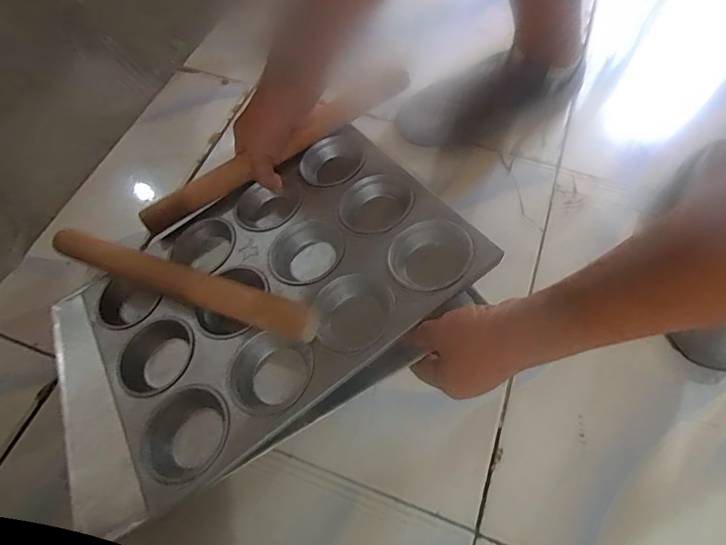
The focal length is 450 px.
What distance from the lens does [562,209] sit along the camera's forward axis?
20.26 inches

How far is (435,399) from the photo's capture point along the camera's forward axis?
416 millimetres

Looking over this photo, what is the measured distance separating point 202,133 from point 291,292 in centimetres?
30.4

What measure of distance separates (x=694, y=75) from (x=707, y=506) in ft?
3.088

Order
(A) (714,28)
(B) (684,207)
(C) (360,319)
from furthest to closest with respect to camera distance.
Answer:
(A) (714,28), (C) (360,319), (B) (684,207)

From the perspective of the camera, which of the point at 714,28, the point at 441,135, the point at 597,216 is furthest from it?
the point at 714,28

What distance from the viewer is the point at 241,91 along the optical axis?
60.2 cm

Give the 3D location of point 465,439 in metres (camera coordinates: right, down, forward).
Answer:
(0.092, 0.149, 0.402)

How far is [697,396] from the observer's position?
418mm

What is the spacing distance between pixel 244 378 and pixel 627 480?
1.103ft

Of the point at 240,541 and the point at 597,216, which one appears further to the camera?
the point at 597,216

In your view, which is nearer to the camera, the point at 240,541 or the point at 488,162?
the point at 240,541

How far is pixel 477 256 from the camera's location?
1.162 ft

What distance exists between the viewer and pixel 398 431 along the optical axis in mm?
405

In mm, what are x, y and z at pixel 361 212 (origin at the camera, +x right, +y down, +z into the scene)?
(-2, -58, 434)

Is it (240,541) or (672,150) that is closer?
(240,541)

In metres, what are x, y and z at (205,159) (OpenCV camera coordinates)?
(-0.195, -0.140, 0.559)

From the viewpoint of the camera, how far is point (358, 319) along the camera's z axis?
0.362m

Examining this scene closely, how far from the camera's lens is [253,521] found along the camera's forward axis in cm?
37.8

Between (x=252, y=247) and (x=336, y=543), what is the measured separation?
0.862 ft

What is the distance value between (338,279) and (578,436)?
254 mm

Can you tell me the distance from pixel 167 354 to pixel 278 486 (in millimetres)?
154

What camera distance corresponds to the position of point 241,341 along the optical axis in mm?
372
